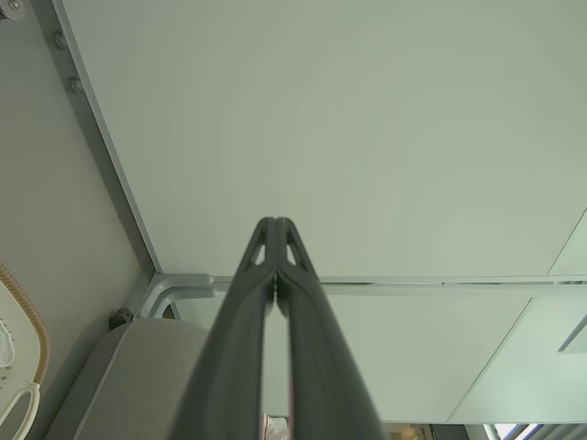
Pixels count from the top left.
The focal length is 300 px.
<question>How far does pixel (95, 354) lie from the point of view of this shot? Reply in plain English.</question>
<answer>70 centimeters from the camera.</answer>
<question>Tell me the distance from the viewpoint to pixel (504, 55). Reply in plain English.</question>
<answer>Estimated at 61 centimeters.</answer>
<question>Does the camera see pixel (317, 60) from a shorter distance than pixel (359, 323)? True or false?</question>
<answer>True</answer>
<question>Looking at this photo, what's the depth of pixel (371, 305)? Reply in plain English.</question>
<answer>Somewhere near 97 centimeters.</answer>
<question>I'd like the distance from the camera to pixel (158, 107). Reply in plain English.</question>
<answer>About 66 centimeters from the camera.</answer>
